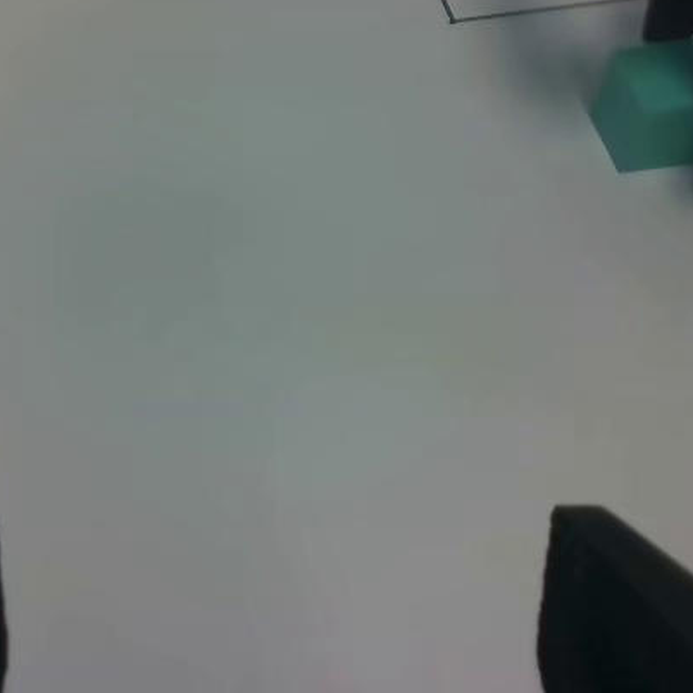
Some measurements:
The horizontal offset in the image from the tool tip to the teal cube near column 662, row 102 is 177 mm to the right.
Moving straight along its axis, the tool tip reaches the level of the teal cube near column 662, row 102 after 349 mm.
